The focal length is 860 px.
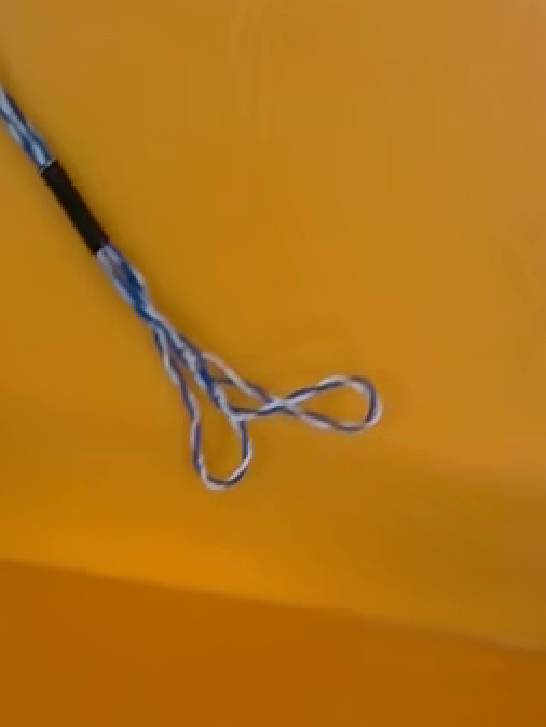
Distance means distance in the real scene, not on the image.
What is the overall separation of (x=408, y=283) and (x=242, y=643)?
0.10 metres

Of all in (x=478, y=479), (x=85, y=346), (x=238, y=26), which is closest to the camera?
(x=238, y=26)

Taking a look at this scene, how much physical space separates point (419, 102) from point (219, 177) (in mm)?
42

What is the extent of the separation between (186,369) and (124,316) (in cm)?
1.9

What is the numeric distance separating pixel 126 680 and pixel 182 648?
0.74 inches

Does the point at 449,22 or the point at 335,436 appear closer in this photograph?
the point at 449,22

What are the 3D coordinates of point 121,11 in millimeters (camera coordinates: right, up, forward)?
(-29, 67, 168)

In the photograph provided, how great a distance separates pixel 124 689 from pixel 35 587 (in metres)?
0.04

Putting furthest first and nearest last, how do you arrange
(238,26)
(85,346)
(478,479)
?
(478,479) → (85,346) → (238,26)

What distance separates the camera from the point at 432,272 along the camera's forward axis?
192 mm

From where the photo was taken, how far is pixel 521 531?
219mm

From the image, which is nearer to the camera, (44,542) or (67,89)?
(67,89)

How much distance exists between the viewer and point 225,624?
21.4 centimetres

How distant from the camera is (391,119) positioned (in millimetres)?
179

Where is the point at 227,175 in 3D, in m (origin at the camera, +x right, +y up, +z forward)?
(-0.010, 0.038, 0.181)

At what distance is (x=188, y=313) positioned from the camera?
0.626ft

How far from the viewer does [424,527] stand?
216 millimetres

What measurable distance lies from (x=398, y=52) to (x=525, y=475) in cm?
10.2

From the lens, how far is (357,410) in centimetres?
20.2

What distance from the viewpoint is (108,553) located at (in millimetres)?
213

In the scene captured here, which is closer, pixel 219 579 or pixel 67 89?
pixel 67 89

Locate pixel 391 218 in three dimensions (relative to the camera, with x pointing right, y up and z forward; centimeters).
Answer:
(2.4, 3.0, 18.7)

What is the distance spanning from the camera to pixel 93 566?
214mm
